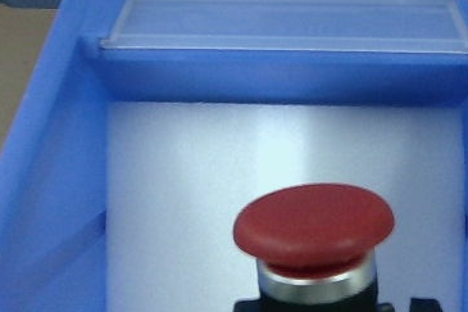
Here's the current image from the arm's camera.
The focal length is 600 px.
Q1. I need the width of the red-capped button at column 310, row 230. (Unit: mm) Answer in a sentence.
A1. Measured across, the red-capped button at column 310, row 230 comes to 40 millimetres.

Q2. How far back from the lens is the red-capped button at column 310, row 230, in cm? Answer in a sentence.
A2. The z-distance from the camera to the red-capped button at column 310, row 230 is 15.1 centimetres.

